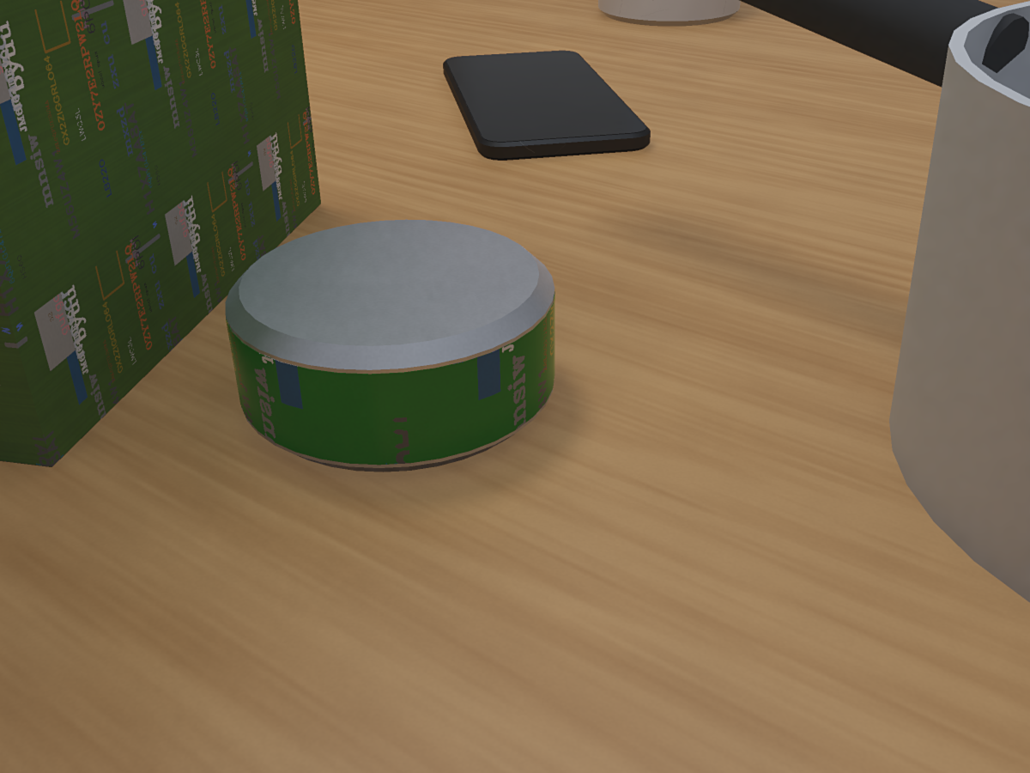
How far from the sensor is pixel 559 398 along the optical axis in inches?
11.36

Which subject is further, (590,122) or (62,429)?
(590,122)

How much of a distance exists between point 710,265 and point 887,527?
144mm

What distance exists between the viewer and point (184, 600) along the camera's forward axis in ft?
0.725

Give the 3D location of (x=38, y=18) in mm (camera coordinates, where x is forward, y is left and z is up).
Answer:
(242, 108, 84)

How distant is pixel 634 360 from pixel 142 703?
164 millimetres

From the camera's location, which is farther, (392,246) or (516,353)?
(392,246)

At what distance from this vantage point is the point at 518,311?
10.12 inches

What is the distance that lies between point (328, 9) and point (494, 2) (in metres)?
0.118

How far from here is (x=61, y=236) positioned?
0.845 feet

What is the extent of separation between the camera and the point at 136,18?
28.0cm

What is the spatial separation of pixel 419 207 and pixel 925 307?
22.4cm

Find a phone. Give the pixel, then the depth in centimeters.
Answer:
(541, 106), 50.0 centimeters

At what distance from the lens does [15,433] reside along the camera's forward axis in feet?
0.851

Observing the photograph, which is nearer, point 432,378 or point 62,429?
point 432,378

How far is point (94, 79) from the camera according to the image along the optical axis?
0.869 feet

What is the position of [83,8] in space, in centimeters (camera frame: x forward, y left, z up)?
(25.8, 10.5, 9.2)

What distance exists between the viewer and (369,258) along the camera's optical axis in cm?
28.5
